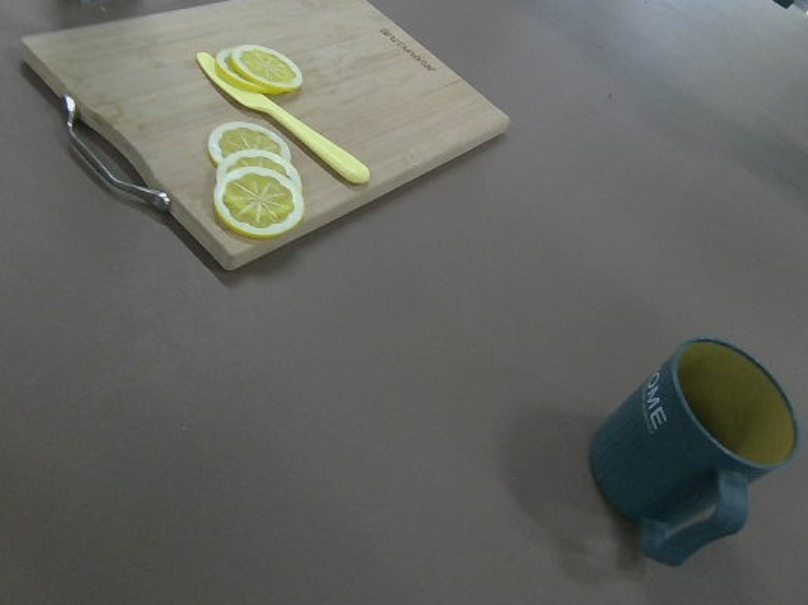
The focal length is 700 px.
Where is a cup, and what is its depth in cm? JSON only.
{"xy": [684, 410], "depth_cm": 36.8}
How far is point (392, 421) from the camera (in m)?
0.41
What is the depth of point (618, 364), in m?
0.51
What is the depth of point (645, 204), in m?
0.67
